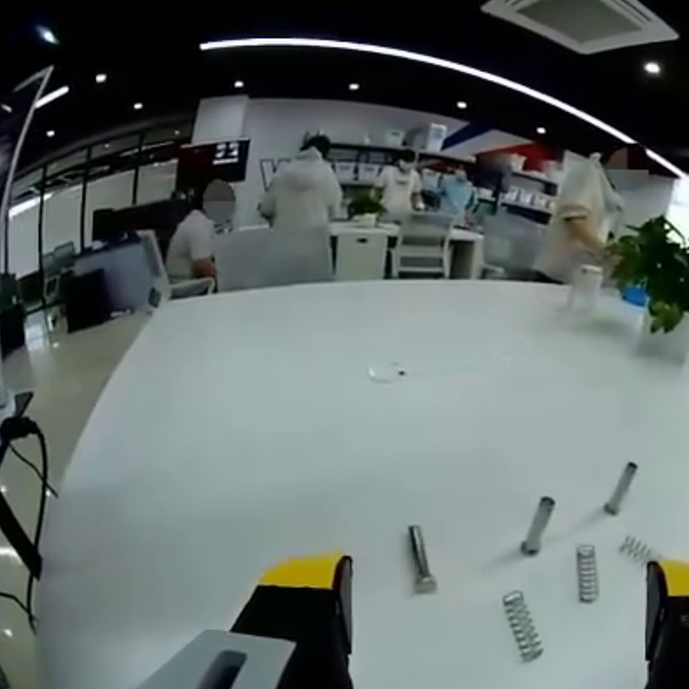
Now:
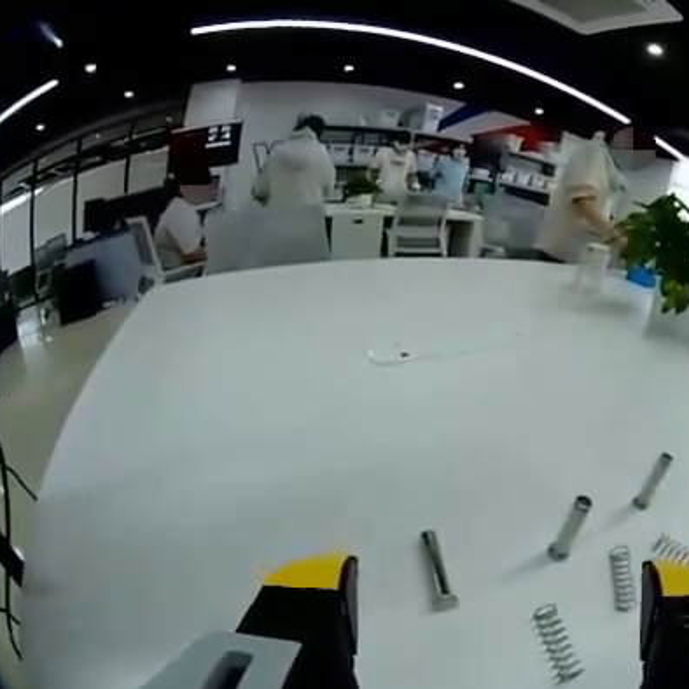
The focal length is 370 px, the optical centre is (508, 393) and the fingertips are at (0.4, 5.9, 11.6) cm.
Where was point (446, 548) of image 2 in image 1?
[429, 541]
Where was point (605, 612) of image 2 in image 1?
[570, 603]
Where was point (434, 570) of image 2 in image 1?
[416, 560]
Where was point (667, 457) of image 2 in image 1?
[633, 466]
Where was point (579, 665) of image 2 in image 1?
[540, 645]
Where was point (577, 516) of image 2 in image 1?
[544, 516]
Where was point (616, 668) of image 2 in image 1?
[577, 654]
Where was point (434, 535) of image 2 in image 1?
[419, 530]
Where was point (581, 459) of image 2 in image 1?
[559, 467]
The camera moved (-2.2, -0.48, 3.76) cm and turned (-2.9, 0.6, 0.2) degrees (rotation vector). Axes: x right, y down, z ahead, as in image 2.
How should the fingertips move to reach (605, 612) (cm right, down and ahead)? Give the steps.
Match in image 1: (570, 603)
Lens distortion: too large to triangulate
Depth ≈ 21.7 cm
Right of the camera ≈ 6.8 cm
Down from the camera ≈ 15.1 cm
From the fingertips = (right, down, depth) - fingertips = (6.8, 15.1, 21.7) - (0.4, 5.9, 11.6) = (6.4, 9.2, 10.1) cm
If I closed now, would that point be between the fingertips? no
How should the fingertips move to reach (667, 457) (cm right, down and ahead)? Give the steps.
Match in image 1: (633, 466)
Lens distortion: too large to triangulate
Depth ≈ 29.1 cm
Right of the camera ≈ 13.5 cm
Down from the camera ≈ 5.4 cm
From the fingertips = (right, down, depth) - fingertips = (13.5, 5.4, 29.1) - (0.4, 5.9, 11.6) = (13.1, -0.5, 17.5) cm
If I closed now, would that point be between the fingertips? no
